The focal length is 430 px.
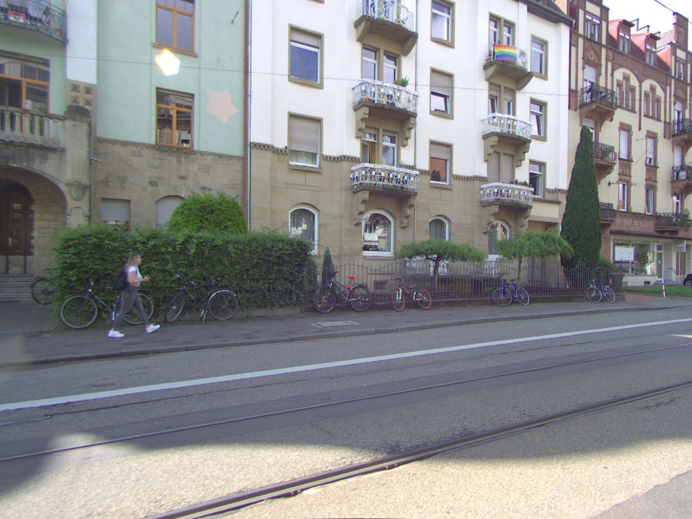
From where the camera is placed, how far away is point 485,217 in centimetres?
2204

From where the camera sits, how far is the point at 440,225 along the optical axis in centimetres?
2239

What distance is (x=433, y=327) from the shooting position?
9.84m

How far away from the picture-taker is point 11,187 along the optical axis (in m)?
17.6

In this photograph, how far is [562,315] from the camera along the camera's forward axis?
12512mm

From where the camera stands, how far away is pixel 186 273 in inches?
398

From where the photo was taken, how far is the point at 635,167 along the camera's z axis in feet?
98.8

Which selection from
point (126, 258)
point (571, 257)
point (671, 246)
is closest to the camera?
point (126, 258)

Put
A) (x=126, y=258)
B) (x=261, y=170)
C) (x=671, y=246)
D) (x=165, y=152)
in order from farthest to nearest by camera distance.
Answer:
(x=671, y=246), (x=261, y=170), (x=165, y=152), (x=126, y=258)

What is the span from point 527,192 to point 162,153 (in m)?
17.8

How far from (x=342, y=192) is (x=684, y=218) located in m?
29.5

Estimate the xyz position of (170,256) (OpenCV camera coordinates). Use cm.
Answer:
(-405, -6, 999)

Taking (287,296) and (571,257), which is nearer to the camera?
(287,296)

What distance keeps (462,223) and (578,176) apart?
19.2 ft

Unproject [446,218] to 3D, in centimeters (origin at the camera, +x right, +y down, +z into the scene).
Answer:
(521, -204, 2200)

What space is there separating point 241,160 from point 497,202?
1298 centimetres

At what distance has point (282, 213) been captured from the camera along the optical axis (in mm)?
17661

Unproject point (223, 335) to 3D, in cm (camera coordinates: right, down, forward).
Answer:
(-238, 142, 838)

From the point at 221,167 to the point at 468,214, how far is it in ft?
41.6

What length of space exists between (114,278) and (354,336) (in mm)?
4744

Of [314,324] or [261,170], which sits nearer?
[314,324]

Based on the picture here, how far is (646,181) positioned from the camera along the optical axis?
101ft

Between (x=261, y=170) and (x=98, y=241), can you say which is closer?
(x=98, y=241)
